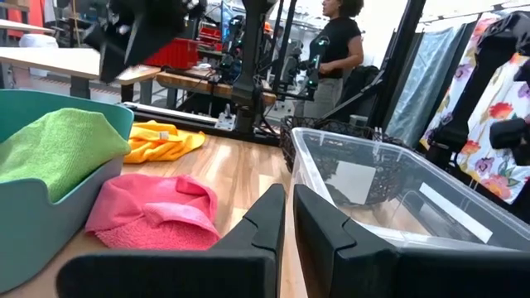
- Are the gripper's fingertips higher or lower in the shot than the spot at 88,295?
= Higher.
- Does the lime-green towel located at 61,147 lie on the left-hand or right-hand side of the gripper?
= left
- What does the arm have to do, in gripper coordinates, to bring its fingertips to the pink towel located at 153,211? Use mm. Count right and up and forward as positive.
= -138, -111, 161
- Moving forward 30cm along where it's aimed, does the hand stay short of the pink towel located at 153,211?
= No.
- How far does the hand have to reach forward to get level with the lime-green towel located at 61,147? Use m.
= 0.187
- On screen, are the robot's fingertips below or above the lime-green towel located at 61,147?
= Below.
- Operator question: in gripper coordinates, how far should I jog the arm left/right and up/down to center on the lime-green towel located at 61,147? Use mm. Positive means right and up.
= -244, -44
